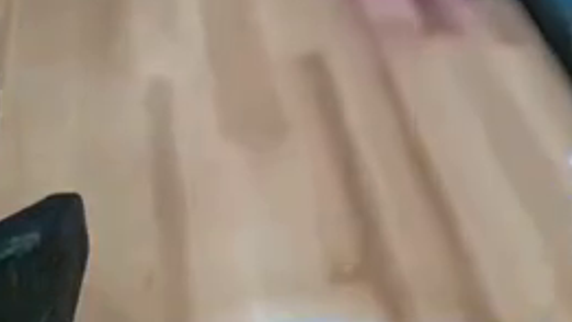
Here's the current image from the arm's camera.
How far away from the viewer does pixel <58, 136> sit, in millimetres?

404 millimetres

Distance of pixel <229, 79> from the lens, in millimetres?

458 millimetres

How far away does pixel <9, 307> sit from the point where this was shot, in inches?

3 inches

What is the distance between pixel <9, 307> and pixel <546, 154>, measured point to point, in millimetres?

436 millimetres

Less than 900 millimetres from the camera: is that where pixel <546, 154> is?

Yes

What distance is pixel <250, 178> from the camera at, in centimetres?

41 centimetres

